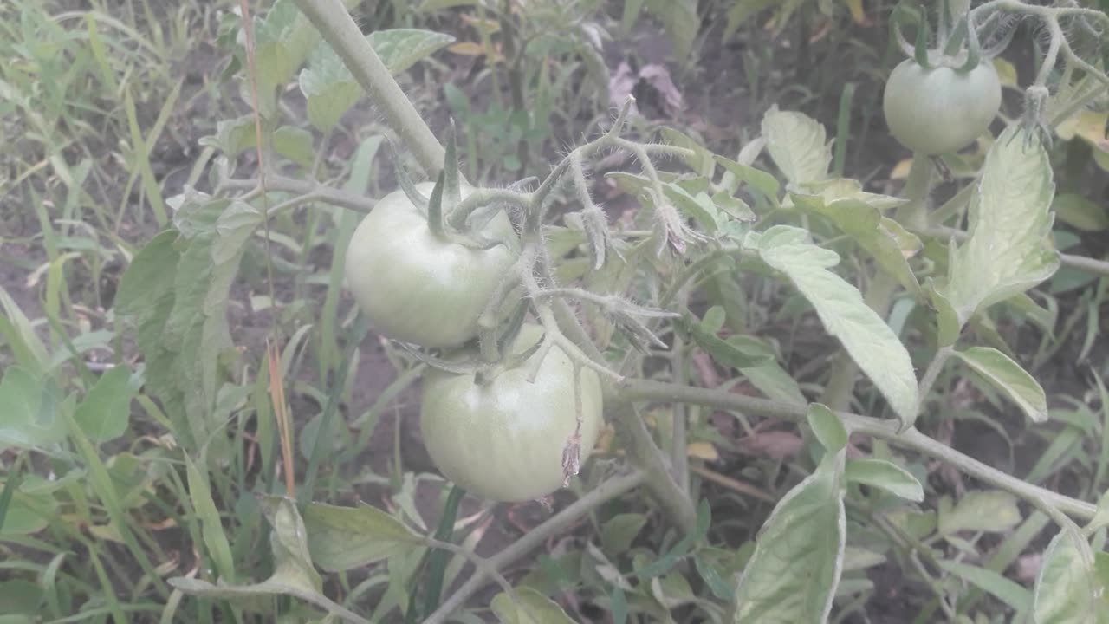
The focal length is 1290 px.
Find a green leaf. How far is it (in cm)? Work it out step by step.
Location: (846, 315)
Edges: (772, 228), (916, 412)
Span in pixels = sqrt((916 - 772)^2 + (412 - 228)^2) = 234 px
Real span: about 6.9 cm
Distance from the camera = focal length * real span / span in pixels = 1290 * 6.9 / 234 = 38.0 cm
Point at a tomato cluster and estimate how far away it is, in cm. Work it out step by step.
Location: (446, 315)
Edges: (377, 205), (553, 490)
Span in pixels = sqrt((553 - 377)^2 + (490 - 205)^2) = 335 px
Real span: about 10.8 cm
Distance from the camera = focal length * real span / span in pixels = 1290 * 10.8 / 335 = 41.6 cm
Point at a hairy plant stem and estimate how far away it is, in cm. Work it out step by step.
Location: (856, 426)
Edges: (626, 380), (1096, 506)
Span in pixels = sqrt((1096 - 626)^2 + (506 - 380)^2) = 487 px
Real span: about 16.9 cm
Distance from the camera = focal length * real span / span in pixels = 1290 * 16.9 / 487 = 44.8 cm
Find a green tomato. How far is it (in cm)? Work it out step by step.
Location: (509, 423)
Edges: (427, 450), (600, 397)
Span in pixels = sqrt((600 - 427)^2 + (450 - 397)^2) = 181 px
Real span: about 5.9 cm
Distance from the camera = focal length * real span / span in pixels = 1290 * 5.9 / 181 = 42.0 cm
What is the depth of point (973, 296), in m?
0.447
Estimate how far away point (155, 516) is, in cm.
60.5
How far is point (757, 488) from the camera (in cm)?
63.2
